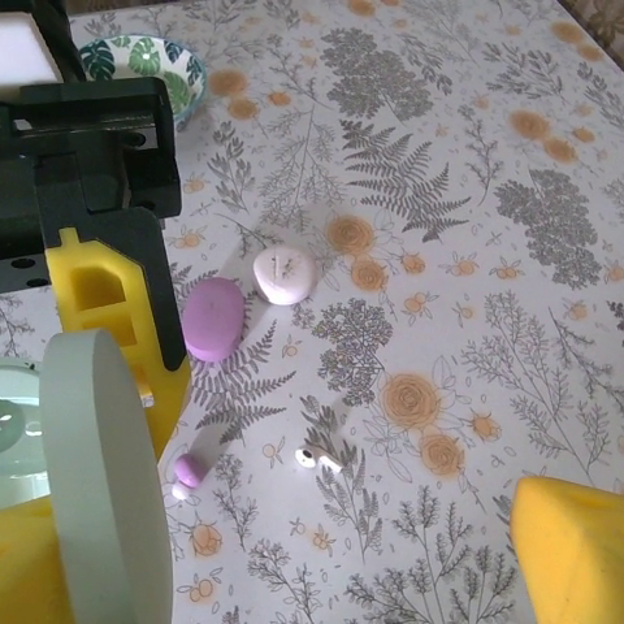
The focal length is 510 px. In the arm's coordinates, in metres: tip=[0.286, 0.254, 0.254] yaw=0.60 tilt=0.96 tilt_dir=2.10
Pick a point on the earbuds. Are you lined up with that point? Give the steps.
Earbuds: pixel (316, 456)
Where the gripper would land if lowered straight down: (277, 571)
Gap right in the picture ≈ 0.024 m
Gap up in the picture ≈ 0.066 m
Picture right, in the arm's axes = (cos(yaw), sin(yaw)) = (cos(0.60), sin(0.60)) = (0.825, 0.565)
Picture up, in the arm's axes = (-sin(yaw), cos(yaw)) = (-0.565, 0.825)
Move = gap right × picture right + gap up × picture up = 0.024 × (0.825, 0.565) + 0.066 × (-0.565, 0.825) = (-0.017, 0.068) m
Target = tip + move = (0.286, 0.254) + (-0.017, 0.068) = (0.269, 0.322) m
Length of the move = √((-0.017)² + 0.068²) = 0.070 m
Lined up (within 0.02 m)? 0.070 ≥ 0.02, so no
